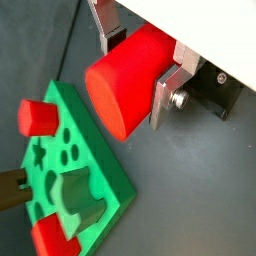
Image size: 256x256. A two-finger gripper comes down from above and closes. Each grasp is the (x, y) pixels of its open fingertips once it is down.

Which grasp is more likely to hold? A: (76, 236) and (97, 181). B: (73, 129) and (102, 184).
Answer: A

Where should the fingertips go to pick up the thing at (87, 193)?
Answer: [[75, 160], [87, 237]]

